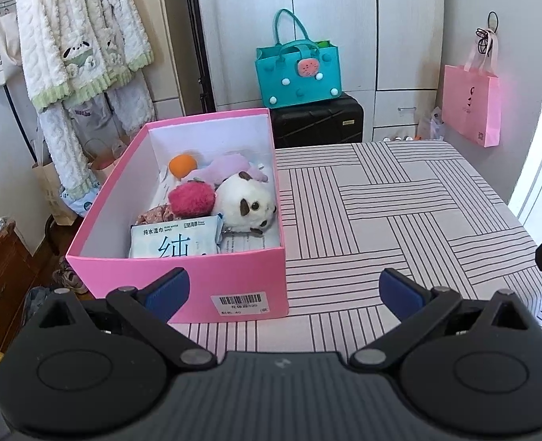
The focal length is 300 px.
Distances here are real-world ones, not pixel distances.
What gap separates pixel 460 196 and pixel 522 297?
20.0 cm

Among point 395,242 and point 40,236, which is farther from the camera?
point 40,236

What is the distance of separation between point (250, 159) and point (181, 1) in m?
1.110

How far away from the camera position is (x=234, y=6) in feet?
2.888

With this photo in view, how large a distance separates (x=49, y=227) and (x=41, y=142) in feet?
1.431

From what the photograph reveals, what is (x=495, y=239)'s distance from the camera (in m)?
0.330

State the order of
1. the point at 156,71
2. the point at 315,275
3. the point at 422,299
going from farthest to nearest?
1. the point at 156,71
2. the point at 315,275
3. the point at 422,299

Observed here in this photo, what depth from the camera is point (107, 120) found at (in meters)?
1.227

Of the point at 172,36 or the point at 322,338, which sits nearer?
the point at 322,338

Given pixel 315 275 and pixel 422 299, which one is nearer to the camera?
pixel 422 299

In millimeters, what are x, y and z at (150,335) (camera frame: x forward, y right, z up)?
(69, -31, -30)

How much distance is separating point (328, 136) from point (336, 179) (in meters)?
0.635

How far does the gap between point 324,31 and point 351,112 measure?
0.354m

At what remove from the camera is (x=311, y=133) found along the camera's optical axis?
1.026m

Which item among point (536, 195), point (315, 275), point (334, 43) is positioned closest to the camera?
point (315, 275)

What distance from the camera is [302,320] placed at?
0.290 meters

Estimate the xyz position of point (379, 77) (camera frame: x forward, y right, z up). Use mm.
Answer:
(1115, 467, 610)

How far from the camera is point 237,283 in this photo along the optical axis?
0.243 metres

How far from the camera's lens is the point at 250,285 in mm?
246

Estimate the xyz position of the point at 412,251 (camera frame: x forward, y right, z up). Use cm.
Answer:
(33.9, 17.6, -4.1)

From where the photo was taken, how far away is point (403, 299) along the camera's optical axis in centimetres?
11.2

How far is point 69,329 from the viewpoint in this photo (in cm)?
6.2

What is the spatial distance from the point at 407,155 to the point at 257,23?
0.810 m
